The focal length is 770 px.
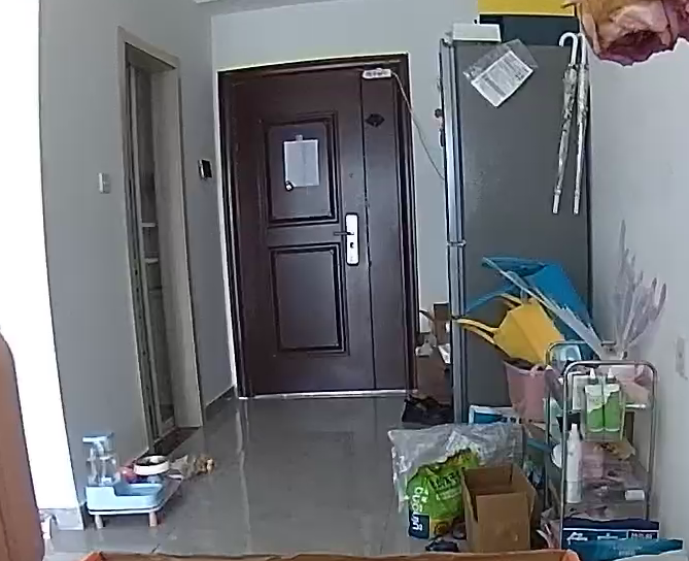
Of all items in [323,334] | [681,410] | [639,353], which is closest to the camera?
[681,410]

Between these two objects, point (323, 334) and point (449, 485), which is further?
point (323, 334)

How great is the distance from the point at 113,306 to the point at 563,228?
1.932 meters

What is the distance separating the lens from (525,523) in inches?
82.55

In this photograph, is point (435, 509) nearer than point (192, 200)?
Yes

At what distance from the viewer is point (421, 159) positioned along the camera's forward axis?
4684 millimetres

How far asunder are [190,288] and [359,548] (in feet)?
6.993

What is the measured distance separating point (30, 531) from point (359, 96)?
4.376m

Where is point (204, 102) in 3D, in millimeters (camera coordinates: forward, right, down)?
(4634, -854, -1131)

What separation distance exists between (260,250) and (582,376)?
3.221 m

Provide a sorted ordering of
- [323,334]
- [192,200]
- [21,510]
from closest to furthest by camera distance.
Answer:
[21,510] < [192,200] < [323,334]

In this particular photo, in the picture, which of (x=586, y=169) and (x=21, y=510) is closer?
(x=21, y=510)

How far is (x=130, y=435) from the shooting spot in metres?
3.394

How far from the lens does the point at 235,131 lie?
4823 mm

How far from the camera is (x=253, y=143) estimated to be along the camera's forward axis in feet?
15.813

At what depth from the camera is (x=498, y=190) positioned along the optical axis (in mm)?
2962

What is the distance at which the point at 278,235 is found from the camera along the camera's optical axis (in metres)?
4.840

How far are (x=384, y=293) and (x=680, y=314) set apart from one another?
3080mm

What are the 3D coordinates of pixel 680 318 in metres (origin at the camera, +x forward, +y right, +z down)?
(1.738, 0.804, 0.058)

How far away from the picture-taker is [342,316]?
4810mm

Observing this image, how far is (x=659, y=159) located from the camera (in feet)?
6.258

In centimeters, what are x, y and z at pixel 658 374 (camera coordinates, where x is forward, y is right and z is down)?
(191.2, 82.9, 22.0)
